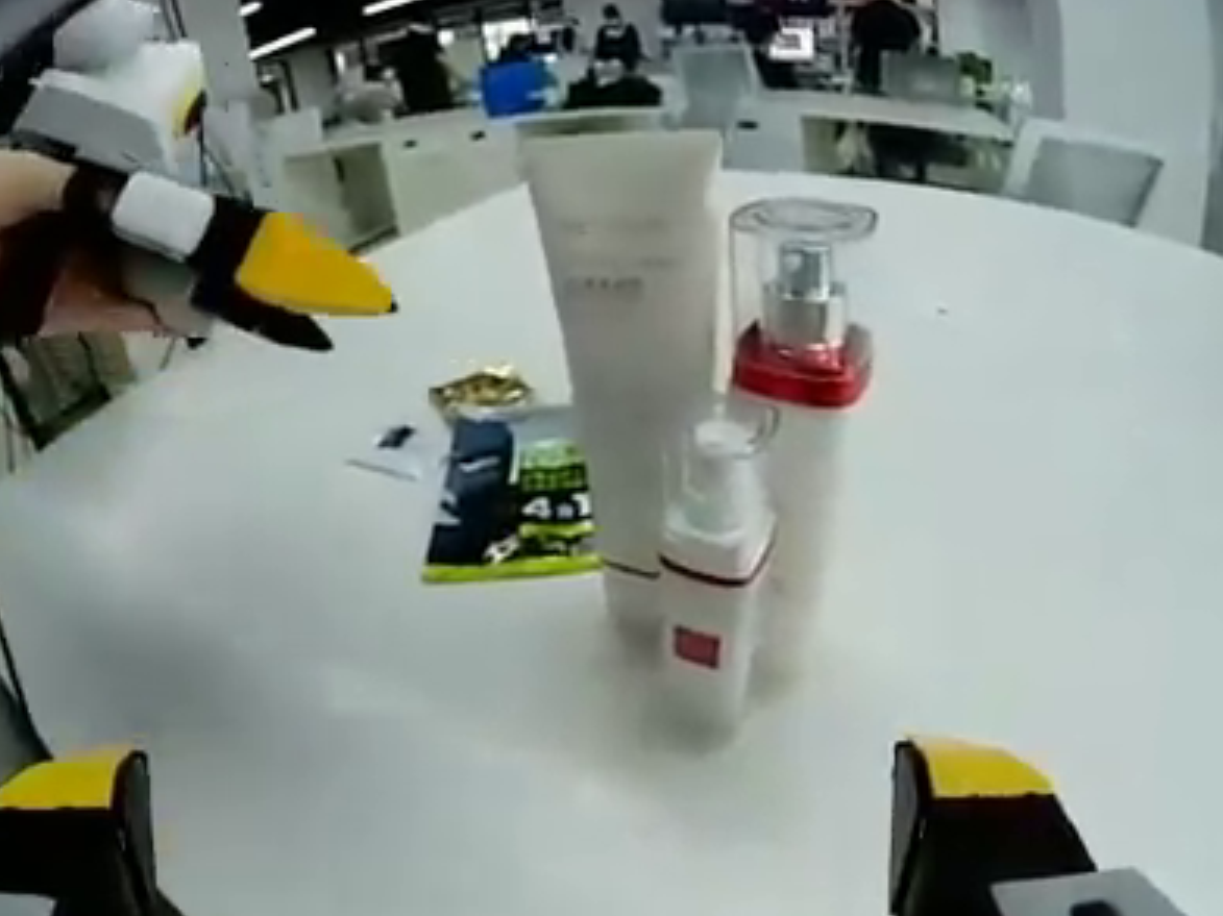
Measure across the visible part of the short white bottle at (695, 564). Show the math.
Real size ≈ 2.8 cm
Edge pixels: (659, 561), (762, 571)
Apparent size = √((762 − 659)² + (571 − 561)²) = 103 px
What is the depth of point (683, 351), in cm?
19.3
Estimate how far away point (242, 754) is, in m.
0.238
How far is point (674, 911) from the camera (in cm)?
16.5
